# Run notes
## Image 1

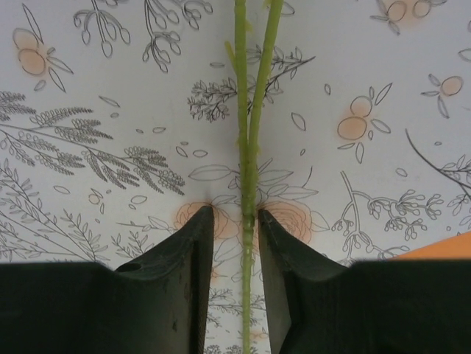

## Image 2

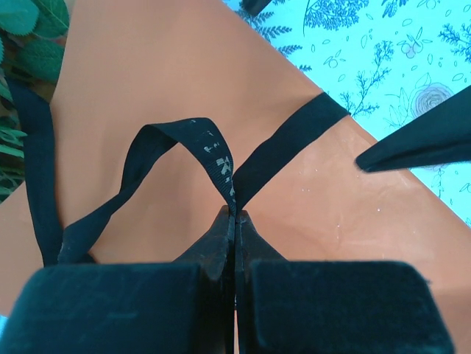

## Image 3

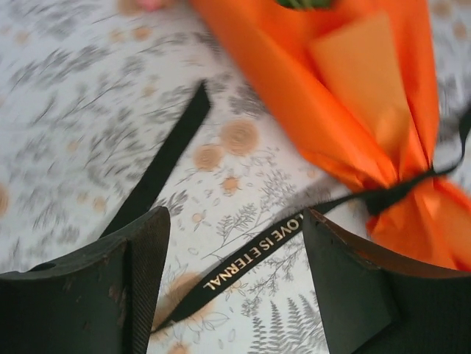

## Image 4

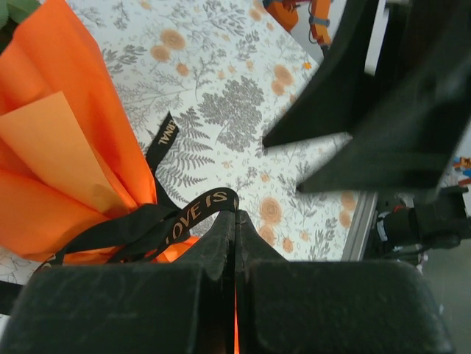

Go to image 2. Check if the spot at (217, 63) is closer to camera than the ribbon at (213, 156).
no

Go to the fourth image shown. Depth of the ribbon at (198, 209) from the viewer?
The distance between the camera and the ribbon at (198, 209) comes out to 0.168 m.

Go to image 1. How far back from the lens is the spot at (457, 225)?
The spot at (457, 225) sits 0.152 m from the camera.

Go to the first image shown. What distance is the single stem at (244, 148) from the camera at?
The distance between the camera and the single stem at (244, 148) comes out to 0.134 m.

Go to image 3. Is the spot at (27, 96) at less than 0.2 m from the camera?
no

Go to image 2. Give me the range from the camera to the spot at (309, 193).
The scene depth at the spot at (309, 193) is 0.215 m.

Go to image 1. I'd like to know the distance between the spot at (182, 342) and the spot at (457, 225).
Between the spot at (182, 342) and the spot at (457, 225), the distance is 0.155 m.

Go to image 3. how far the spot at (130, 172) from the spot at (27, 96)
The straight-line distance between the spot at (130, 172) and the spot at (27, 96) is 0.138 m.

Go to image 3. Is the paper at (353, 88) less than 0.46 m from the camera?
yes

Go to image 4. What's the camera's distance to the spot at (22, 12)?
The distance between the camera and the spot at (22, 12) comes out to 0.278 m.

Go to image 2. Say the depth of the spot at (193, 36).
The distance from the camera to the spot at (193, 36) is 0.211 m.

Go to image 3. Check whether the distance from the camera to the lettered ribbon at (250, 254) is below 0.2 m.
no

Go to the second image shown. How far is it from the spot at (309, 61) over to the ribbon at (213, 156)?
The straight-line distance between the spot at (309, 61) and the ribbon at (213, 156) is 0.162 m.

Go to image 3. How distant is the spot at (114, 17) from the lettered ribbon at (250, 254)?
A straight line from the lettered ribbon at (250, 254) to the spot at (114, 17) would be 0.305 m long.

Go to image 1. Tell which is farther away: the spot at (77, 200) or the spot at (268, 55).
Of the spot at (77, 200) and the spot at (268, 55), the more remote from the camera is the spot at (77, 200).

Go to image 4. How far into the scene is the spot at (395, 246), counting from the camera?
The scene depth at the spot at (395, 246) is 0.506 m.

